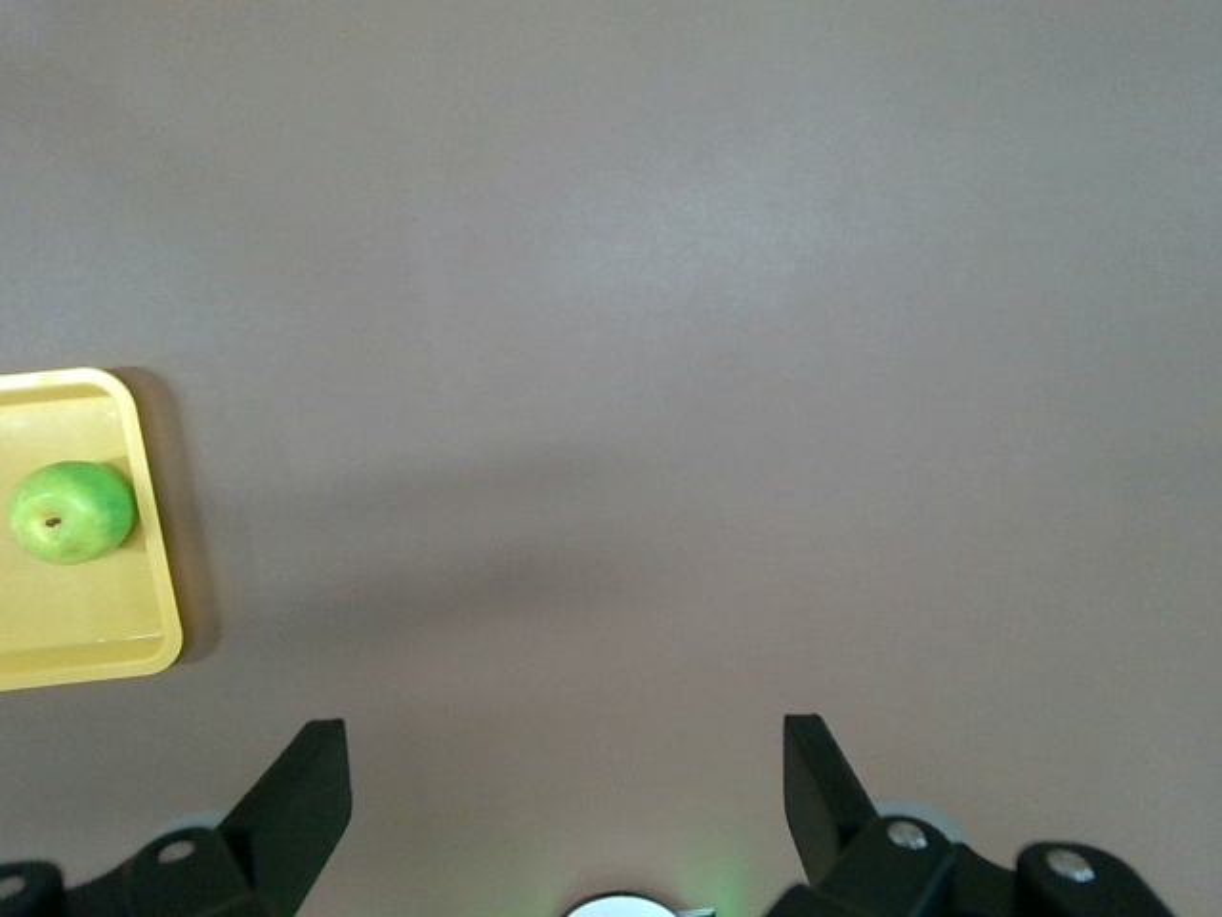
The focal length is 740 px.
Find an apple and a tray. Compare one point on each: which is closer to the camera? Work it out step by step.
Apple: at (73, 507), depth: about 56.5 cm
Tray: at (96, 619), depth: about 65.1 cm
Depths: 56.5 < 65.1
Answer: apple
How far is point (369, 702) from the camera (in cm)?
66.9
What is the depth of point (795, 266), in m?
0.609
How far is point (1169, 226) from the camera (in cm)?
60.6
